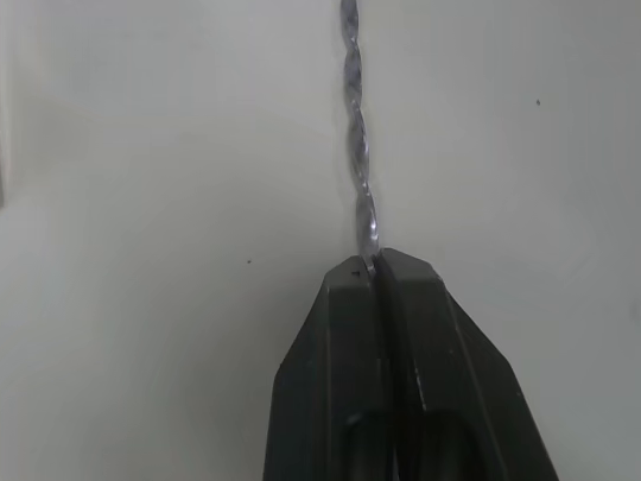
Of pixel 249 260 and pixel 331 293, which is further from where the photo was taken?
pixel 249 260

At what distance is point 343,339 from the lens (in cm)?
6.6

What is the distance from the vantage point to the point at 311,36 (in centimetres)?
11.4

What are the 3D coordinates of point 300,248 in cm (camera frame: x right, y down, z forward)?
(-0.4, 0.2, 10.1)

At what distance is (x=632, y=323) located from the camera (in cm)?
9.5

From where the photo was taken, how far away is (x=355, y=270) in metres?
0.08

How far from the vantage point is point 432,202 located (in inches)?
4.07

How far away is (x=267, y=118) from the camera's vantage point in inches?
4.29

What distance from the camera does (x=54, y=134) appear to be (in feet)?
0.39

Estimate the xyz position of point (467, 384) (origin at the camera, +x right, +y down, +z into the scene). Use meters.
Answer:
(0.019, 0.019, 0.061)

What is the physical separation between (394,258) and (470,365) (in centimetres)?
2.8

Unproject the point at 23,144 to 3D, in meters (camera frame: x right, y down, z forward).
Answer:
(-0.076, -0.025, 0.119)

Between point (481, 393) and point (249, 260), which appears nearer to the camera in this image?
point (481, 393)

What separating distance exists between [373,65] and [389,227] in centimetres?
4.1

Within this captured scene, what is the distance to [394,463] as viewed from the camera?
6.5 centimetres

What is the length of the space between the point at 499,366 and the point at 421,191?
49 millimetres

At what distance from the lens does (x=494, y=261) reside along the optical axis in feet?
0.32

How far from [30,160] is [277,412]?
9.7 cm

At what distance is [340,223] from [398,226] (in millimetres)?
13

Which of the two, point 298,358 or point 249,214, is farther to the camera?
point 249,214
